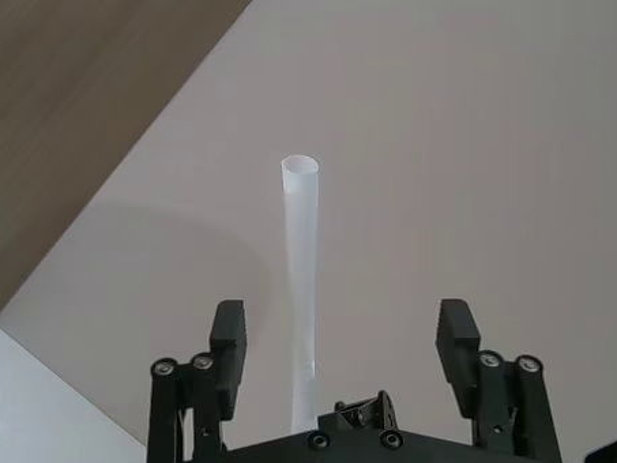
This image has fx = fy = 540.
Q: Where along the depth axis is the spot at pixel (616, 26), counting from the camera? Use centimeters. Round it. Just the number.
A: 65
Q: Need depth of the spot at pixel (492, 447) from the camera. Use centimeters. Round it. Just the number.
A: 13
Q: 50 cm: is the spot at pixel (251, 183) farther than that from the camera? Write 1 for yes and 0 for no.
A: 1
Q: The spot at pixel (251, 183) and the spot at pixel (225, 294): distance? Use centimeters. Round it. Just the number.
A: 14
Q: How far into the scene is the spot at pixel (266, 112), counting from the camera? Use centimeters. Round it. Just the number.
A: 67
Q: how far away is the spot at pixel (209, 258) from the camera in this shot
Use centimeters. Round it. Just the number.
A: 67
